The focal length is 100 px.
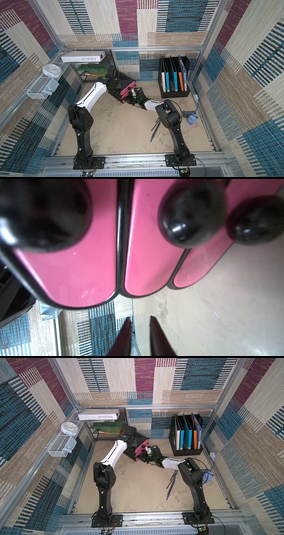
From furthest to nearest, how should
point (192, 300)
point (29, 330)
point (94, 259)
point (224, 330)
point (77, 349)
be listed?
point (77, 349), point (29, 330), point (192, 300), point (224, 330), point (94, 259)

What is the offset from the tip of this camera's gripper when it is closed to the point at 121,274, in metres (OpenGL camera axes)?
(-0.015, 0.045, 0.016)

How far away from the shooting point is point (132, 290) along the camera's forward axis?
0.310 ft

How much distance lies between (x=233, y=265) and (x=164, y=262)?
9.1 centimetres

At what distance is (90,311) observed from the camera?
0.580 m

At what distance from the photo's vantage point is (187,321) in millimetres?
186

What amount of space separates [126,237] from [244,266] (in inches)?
4.99

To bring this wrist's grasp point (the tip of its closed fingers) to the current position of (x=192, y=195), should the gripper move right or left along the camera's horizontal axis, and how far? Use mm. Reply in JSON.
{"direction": "right", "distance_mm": 22}

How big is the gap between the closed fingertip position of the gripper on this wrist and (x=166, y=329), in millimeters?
204

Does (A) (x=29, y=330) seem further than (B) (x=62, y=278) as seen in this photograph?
Yes

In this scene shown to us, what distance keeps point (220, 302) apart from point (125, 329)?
0.128 metres

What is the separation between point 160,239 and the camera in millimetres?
66

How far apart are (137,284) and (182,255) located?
0.046 metres

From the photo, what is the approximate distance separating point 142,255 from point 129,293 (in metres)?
0.042

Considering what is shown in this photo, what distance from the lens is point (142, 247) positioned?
2.62 inches

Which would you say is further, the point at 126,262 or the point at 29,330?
the point at 29,330

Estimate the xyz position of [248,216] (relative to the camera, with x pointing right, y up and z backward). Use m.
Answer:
(0.067, 0.029, -0.062)

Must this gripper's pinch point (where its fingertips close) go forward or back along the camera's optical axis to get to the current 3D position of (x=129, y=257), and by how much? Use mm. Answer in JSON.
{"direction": "back", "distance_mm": 26}

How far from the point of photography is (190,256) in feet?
0.296

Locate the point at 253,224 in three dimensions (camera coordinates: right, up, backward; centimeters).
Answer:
(7.0, 2.5, -6.1)

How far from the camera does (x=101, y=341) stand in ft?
1.997

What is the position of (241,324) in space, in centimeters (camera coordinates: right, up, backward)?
(11.3, -6.0, -11.1)

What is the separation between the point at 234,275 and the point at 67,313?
27.50 inches

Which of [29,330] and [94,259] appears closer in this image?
[94,259]

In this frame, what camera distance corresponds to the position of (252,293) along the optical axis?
0.328 feet

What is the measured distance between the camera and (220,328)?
132mm

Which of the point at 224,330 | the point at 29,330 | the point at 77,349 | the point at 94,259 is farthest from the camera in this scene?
the point at 77,349
